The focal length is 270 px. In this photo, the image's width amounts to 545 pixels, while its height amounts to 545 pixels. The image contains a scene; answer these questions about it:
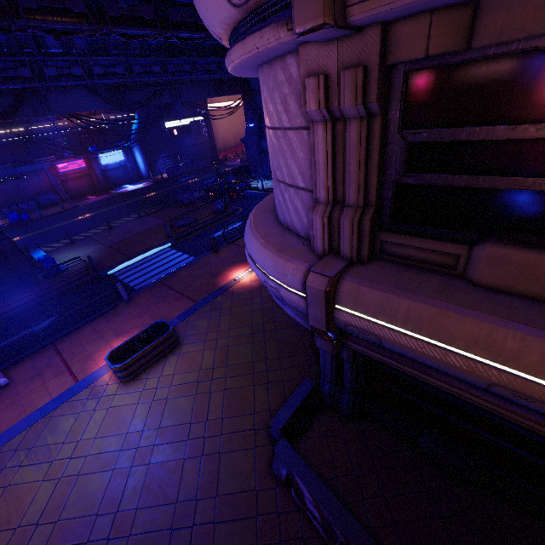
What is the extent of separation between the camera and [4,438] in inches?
307

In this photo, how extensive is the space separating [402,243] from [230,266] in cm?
1138

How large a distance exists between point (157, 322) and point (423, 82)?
10.0 metres

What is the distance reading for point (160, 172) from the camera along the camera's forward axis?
1510 inches

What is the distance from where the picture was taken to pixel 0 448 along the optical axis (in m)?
7.60

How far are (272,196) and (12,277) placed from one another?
16282mm

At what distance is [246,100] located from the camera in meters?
30.9

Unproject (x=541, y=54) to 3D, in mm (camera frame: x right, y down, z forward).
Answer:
(2602, -2115, 2639)

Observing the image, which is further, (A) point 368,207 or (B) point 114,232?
(B) point 114,232

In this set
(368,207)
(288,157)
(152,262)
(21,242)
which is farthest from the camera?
(21,242)

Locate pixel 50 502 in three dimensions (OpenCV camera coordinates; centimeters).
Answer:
(-513, 533, 630)

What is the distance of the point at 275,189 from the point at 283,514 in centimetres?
684

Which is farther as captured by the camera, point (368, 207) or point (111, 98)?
point (111, 98)

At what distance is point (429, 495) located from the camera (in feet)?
18.1

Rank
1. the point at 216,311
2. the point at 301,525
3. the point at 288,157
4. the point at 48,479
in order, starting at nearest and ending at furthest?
1. the point at 288,157
2. the point at 301,525
3. the point at 48,479
4. the point at 216,311

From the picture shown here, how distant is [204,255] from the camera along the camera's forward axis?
53.2ft

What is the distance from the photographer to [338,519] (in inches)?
186

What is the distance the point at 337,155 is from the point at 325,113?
23.9 inches

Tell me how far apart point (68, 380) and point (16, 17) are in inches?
441

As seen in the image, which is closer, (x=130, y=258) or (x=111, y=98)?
(x=130, y=258)

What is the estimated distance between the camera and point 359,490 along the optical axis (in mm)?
5730

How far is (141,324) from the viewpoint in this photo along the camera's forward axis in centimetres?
1148

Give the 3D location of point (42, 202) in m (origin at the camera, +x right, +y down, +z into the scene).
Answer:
(-27.76, -8.47, 32.84)
